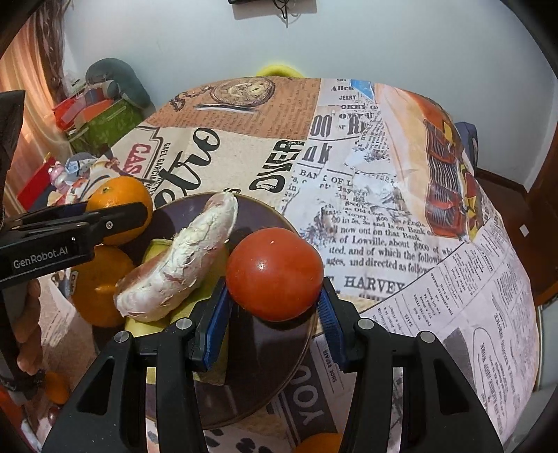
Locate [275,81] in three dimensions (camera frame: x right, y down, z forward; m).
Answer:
(-0.004, -0.314, 0.390)

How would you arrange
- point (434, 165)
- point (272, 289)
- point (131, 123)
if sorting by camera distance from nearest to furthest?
point (272, 289) < point (434, 165) < point (131, 123)

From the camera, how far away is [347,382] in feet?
0.352

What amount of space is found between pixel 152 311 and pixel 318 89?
1.446ft

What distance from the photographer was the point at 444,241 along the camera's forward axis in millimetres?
156

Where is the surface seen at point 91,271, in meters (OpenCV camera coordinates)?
(-0.132, 0.031, 0.107)

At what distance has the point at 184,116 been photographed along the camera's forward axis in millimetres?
339

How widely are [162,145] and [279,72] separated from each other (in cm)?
90.5

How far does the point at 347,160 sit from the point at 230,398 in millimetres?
268

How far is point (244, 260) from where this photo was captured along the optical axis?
0.097 m

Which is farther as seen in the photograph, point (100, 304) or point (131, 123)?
point (131, 123)

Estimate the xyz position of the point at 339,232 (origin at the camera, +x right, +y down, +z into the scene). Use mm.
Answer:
(52, 5, 182)

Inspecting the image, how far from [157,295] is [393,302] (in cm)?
15.1

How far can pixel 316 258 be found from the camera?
0.337 feet

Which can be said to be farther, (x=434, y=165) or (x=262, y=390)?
(x=434, y=165)

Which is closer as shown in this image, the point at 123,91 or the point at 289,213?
the point at 289,213

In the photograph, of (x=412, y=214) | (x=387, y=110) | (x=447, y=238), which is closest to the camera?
(x=447, y=238)

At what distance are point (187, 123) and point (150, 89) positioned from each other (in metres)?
1.232

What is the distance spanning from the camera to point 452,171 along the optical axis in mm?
215

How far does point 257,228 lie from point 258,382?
11.0 cm

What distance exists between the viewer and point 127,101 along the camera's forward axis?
995 millimetres

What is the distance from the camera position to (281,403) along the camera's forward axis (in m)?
0.101

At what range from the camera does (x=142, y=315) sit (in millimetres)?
91
